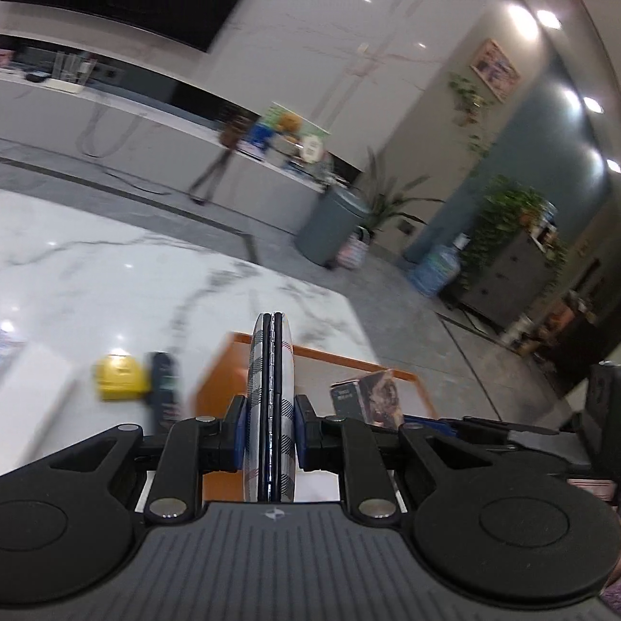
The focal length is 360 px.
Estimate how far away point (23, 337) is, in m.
0.327
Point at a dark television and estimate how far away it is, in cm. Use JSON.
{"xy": [194, 22], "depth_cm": 119.8}
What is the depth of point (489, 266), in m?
2.438
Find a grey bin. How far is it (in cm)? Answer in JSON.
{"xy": [339, 210], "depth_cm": 172.3}
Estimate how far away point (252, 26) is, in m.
1.332
